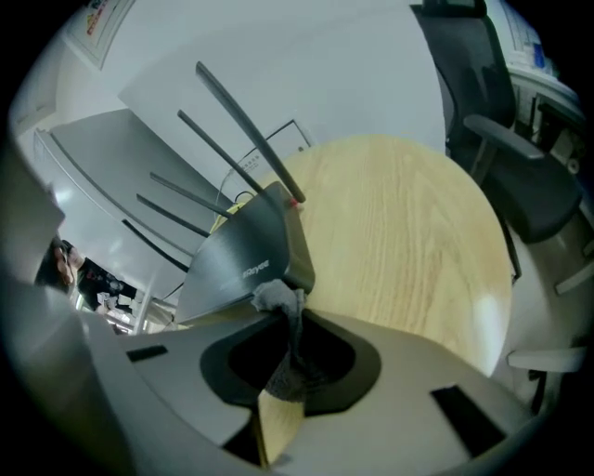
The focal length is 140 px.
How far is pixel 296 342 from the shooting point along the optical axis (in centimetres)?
9.4

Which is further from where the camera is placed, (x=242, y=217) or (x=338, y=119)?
(x=338, y=119)

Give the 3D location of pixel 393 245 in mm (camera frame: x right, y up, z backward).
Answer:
(81, -9, -105)

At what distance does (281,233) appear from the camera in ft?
0.45

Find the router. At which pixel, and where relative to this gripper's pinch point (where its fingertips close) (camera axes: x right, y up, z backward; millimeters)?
(247,257), offset (-46, 30, -36)

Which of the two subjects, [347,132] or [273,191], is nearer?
[273,191]

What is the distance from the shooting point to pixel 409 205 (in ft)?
0.37

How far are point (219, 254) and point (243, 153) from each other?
396 mm

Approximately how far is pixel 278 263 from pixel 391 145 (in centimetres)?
24.8

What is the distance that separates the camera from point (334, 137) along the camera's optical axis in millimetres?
378

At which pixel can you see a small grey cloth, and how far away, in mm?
[279, 300], 100 mm

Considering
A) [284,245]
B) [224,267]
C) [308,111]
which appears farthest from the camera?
[308,111]

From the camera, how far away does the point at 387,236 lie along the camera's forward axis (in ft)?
0.37

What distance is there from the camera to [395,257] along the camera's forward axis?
99 mm

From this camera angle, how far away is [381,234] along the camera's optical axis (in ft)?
0.38

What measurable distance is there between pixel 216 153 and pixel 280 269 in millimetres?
518

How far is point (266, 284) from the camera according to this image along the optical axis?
0.11 meters

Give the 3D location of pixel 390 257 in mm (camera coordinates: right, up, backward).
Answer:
(76, -18, -102)

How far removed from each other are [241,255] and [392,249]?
0.486 ft
